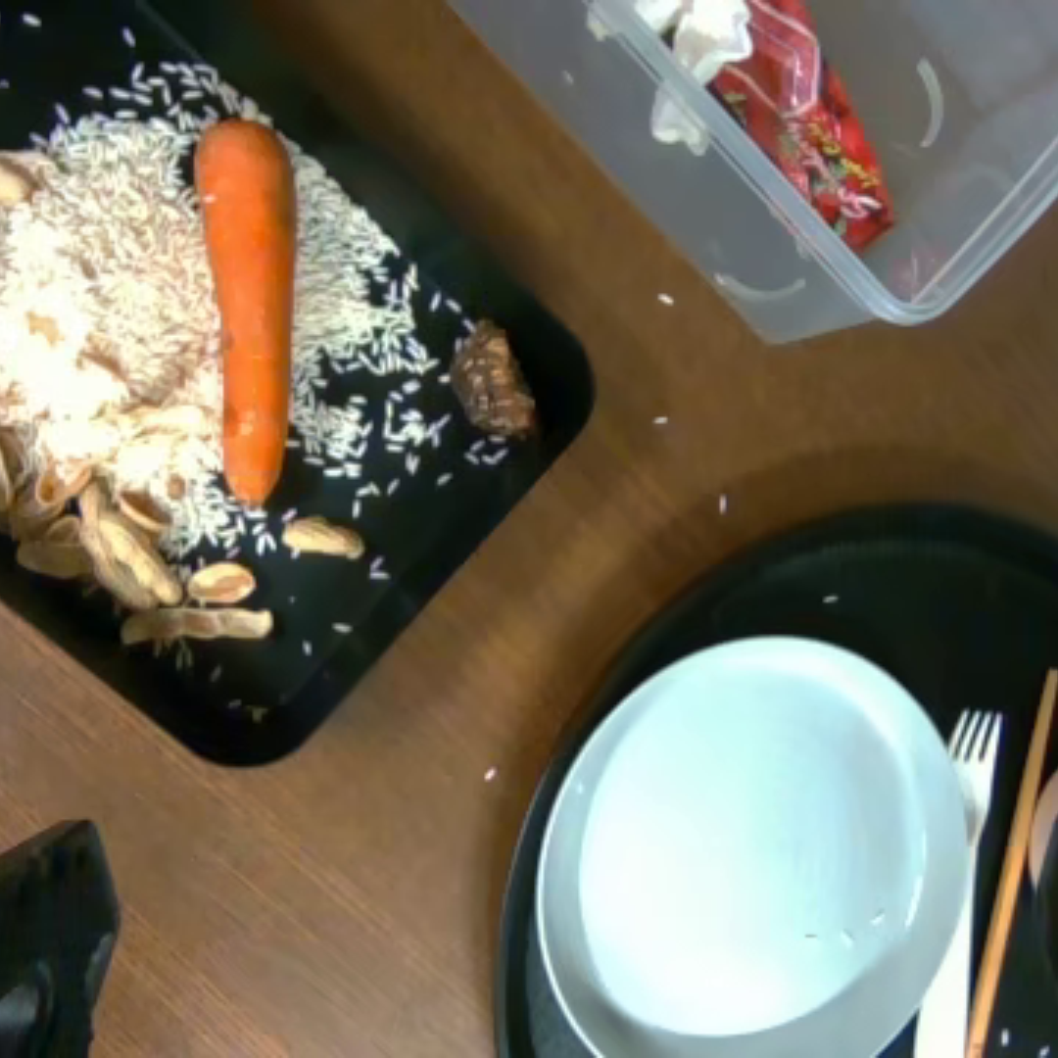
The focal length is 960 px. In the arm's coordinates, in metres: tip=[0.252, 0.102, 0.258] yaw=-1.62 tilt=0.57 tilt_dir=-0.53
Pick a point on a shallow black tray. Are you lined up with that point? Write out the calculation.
Shallow black tray: pixel (404, 574)
Going straight down, the gripper lands at: (378, 650)
Error right in the image ≈ 0.009 m
Error up in the image ≈ 0.027 m
Image right, in the arm's axes = (cos(yaw), sin(yaw)) = (cos(-1.62), sin(-1.62)) = (-0.049, -0.999)
Image up, in the arm's axes = (-sin(yaw), cos(yaw)) = (0.999, -0.049)
Move = error right × image right + error up × image up = 0.009 × (-0.049, -0.999) + 0.027 × (0.999, -0.049) = (0.027, -0.010) m
New position = tip + move = (0.252, 0.102) + (0.027, -0.010) = (0.279, 0.092) m
Distance to move = √(0.027² + (-0.010)²) = 0.029 m
Lined up (within 0.02 m)? 0.029 ≥ 0.02, so no
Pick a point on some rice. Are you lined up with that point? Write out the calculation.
Rice: pixel (54, 295)
Going straight down, the gripper lands at: (378, 650)
Error right in the image ≈ -0.108 m
Error up in the image ≈ 0.118 m
Image right, in the arm's axes = (cos(yaw), sin(yaw)) = (cos(-1.62), sin(-1.62)) = (-0.049, -0.999)
Image up, in the arm's axes = (-sin(yaw), cos(yaw)) = (0.999, -0.049)
Move = error right × image right + error up × image up = -0.108 × (-0.049, -0.999) + 0.118 × (0.999, -0.049) = (0.123, 0.102) m
New position = tip + move = (0.252, 0.102) + (0.123, 0.102) = (0.375, 0.204) m
Distance to move = √(0.123² + 0.102²) = 0.160 m
Lined up (within 0.02 m)? 0.160 ≥ 0.02, so no
